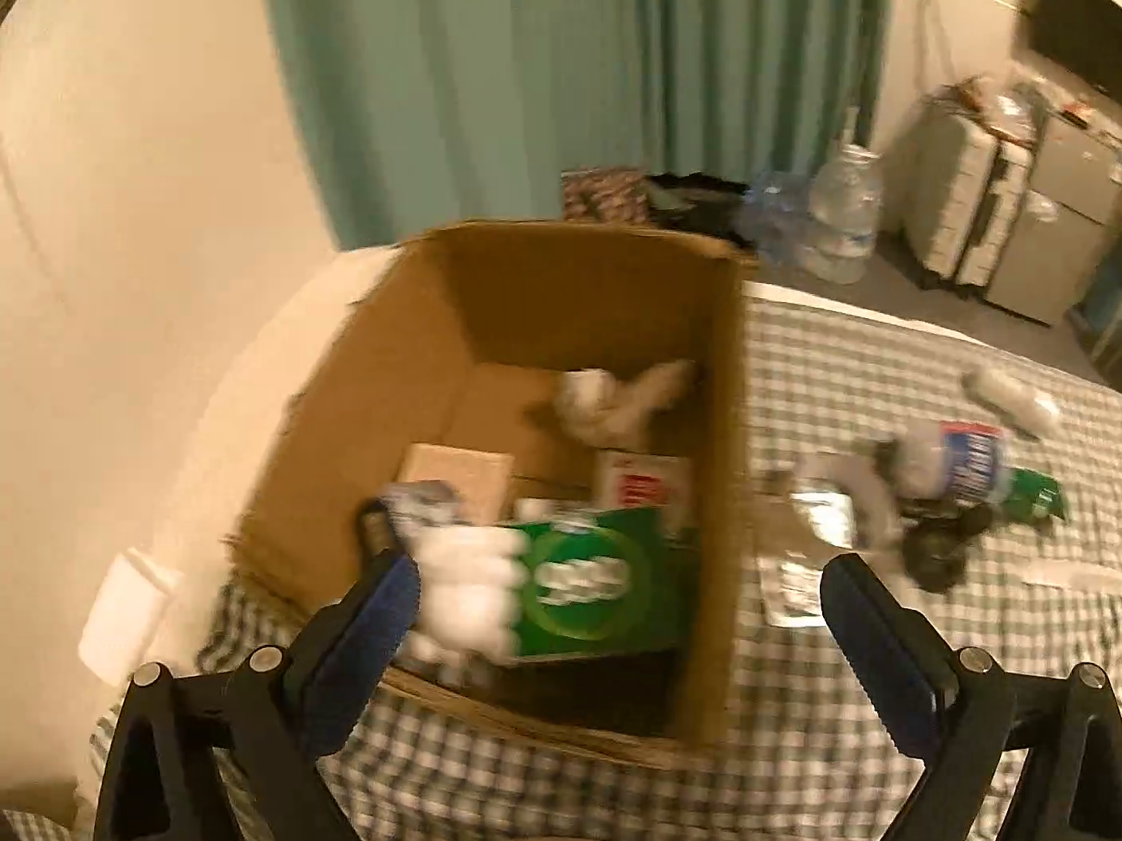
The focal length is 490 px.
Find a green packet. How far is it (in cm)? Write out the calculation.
Position in the image: (604, 587)
Endpoints: (519, 593), (685, 575)
Apparent size = √((685 - 519)² + (593 - 575)²) = 167 px
Real size ≈ 8.0 cm
Depth = focal length × real size / apparent size = 490 × 8.0 / 167 = 23.5 cm
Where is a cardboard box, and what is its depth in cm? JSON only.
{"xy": [458, 350], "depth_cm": 37.6}
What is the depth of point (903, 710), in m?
0.063
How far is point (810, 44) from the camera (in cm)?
132.6
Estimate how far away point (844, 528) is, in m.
0.313
